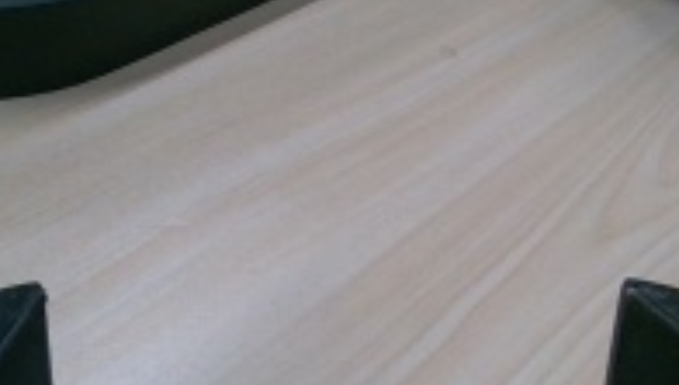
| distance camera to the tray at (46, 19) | 18.2 centimeters |
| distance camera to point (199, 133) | 20.6 centimeters |
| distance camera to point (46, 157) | 18.4 centimeters |
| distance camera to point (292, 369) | 16.7 centimeters |
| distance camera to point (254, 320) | 17.3 centimeters |
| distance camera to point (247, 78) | 22.6 centimeters |
